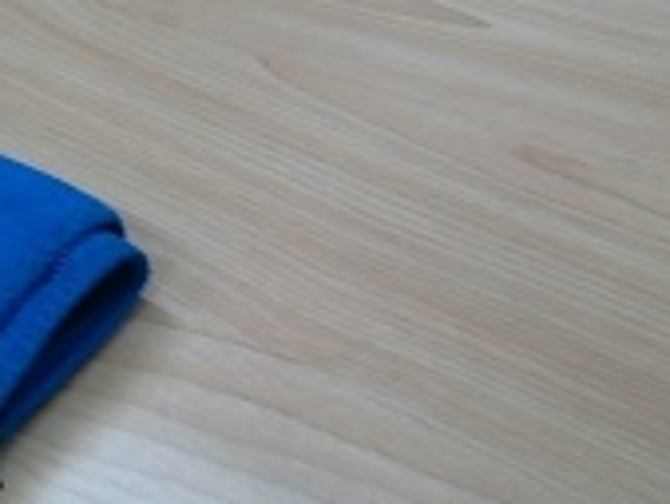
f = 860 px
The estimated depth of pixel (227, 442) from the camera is 0.187 m.
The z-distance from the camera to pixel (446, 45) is 0.284 m.
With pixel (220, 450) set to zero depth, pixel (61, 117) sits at 0.083 m.
